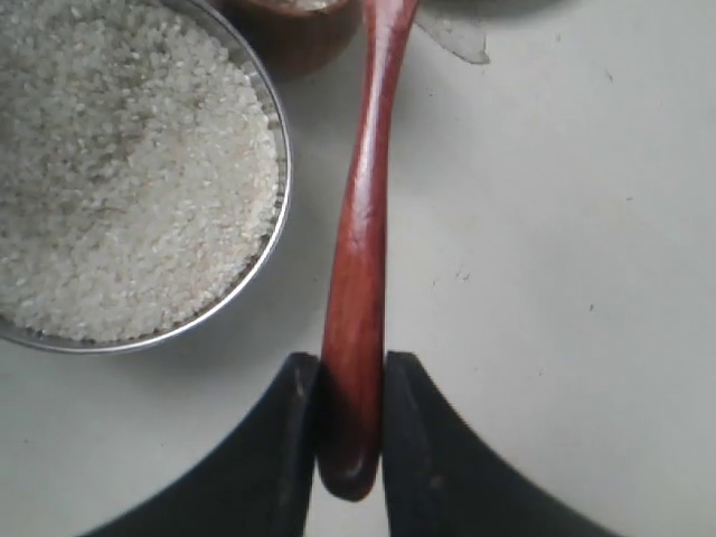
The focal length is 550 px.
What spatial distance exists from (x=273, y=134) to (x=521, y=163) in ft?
0.48

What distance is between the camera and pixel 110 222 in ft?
0.68

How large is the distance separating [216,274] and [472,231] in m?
0.14

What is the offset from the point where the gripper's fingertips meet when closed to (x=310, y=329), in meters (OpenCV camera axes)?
(-0.022, 0.010, 0.154)

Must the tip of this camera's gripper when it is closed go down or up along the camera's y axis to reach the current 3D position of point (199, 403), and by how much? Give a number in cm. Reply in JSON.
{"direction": "down", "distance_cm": 4.2}

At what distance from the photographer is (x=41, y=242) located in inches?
7.80

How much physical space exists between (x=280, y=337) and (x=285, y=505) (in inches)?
8.21

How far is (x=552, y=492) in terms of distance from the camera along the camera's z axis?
0.30m

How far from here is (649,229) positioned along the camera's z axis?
318mm

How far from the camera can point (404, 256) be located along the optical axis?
0.29 m

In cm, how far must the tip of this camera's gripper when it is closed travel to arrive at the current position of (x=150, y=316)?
11.2

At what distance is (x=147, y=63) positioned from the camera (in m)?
0.22

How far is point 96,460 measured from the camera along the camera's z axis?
251 mm

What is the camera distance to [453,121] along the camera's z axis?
29.4 cm

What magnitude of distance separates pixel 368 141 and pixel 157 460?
20.7 centimetres

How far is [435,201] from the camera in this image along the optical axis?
290 millimetres

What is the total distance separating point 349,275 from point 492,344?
0.670ft

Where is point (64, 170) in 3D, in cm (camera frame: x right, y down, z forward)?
(-10.7, -2.8, 20.5)

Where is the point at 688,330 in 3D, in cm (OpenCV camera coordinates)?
(19.2, 4.9, 32.2)

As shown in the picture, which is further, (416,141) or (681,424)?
(681,424)

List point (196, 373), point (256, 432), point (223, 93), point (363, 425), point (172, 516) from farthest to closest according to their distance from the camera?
point (196, 373) > point (223, 93) > point (363, 425) > point (256, 432) > point (172, 516)

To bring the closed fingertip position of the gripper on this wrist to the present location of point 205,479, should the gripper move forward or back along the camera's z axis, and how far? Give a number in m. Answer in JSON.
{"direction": "back", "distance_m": 0.050}

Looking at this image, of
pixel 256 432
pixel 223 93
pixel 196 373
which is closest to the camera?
pixel 256 432

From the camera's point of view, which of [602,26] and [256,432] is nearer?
[256,432]

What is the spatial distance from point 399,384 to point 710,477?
31.9cm

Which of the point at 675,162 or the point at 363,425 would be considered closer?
the point at 363,425

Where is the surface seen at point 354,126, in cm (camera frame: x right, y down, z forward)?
(-0.1, -6.1, 28.2)
